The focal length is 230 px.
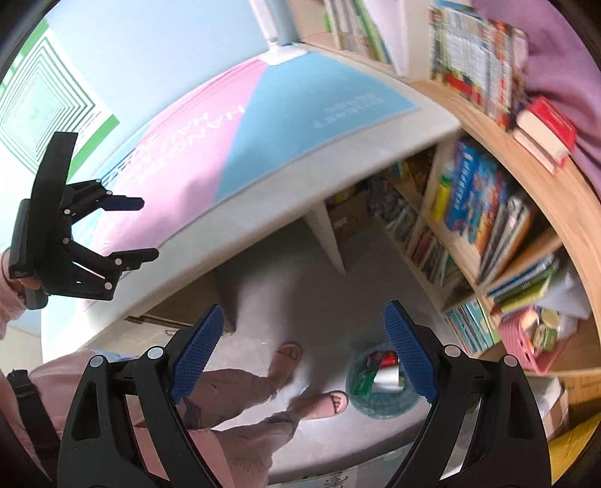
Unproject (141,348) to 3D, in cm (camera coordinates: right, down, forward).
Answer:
(-58.1, 37.1, 61.3)

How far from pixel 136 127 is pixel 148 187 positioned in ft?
1.56

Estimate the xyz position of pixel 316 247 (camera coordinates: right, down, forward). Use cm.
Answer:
(5.8, 1.2, 105.8)

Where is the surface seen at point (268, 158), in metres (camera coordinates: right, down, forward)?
(-0.050, -0.123, 0.313)

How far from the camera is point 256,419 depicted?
31.38 inches

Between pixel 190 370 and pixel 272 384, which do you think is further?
pixel 272 384

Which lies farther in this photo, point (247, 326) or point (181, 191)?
point (247, 326)

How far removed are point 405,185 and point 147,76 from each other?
93.5 cm

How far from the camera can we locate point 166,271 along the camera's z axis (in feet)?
0.92

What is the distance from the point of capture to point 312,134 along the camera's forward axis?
313mm

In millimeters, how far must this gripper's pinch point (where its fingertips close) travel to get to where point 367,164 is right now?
212

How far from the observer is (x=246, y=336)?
3.195ft

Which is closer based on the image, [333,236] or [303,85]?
[303,85]

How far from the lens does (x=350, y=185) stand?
0.902ft

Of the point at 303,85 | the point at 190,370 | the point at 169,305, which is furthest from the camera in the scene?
the point at 169,305

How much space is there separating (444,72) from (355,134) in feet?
0.94

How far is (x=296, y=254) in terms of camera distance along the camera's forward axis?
1.07 meters

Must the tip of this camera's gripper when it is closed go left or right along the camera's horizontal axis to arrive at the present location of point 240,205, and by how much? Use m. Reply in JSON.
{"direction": "left", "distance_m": 0.083}

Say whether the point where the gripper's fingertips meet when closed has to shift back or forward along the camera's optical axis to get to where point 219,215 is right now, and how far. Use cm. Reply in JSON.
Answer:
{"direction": "forward", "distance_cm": 16.4}

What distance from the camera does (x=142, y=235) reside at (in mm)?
326

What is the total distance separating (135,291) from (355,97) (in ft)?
1.59

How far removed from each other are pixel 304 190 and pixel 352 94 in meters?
0.23

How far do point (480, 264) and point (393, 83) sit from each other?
510 mm

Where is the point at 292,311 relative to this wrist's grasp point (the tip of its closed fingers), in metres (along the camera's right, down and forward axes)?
(-0.048, 0.253, 0.843)

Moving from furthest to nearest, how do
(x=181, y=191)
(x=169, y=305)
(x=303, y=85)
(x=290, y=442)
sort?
1. (x=290, y=442)
2. (x=169, y=305)
3. (x=303, y=85)
4. (x=181, y=191)

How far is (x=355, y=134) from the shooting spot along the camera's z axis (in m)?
0.29

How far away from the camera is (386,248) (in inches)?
38.57
